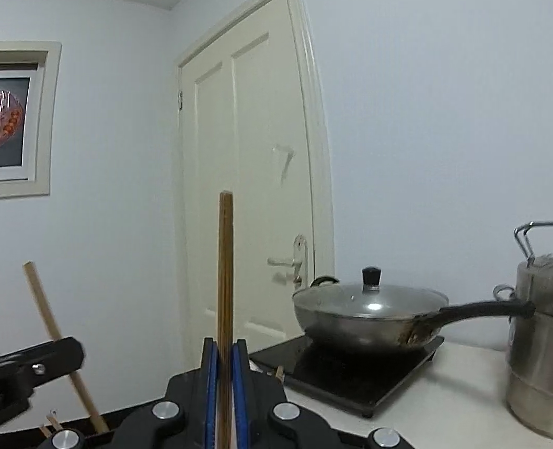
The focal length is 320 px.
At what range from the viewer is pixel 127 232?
1.505m

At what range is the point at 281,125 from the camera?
1.123 meters

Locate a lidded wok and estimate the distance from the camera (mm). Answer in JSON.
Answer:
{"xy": [370, 313], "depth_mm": 505}

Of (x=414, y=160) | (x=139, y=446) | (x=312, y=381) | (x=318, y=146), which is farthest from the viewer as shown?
(x=318, y=146)

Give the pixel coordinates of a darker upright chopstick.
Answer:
(225, 281)

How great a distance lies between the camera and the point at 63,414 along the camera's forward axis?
1.158 meters

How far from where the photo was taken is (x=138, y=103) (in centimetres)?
157.5

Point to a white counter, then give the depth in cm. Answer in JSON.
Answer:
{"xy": [459, 423], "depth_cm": 35.8}

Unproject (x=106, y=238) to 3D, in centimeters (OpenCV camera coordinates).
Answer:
(-82.5, 5.1, 142.4)

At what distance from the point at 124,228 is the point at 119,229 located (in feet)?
0.078

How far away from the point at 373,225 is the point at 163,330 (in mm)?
1270

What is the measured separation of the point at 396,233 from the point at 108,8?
6.440 feet

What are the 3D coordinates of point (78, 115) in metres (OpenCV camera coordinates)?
(-0.966, -0.590, 1.349)

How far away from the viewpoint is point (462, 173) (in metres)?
0.695

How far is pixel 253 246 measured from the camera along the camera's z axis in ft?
4.109

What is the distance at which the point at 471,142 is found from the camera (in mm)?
673

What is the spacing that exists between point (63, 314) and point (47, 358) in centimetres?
148.8

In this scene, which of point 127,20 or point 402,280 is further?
point 127,20

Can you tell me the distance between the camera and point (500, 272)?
2.041 ft

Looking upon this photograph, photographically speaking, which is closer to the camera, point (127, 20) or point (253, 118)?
point (253, 118)
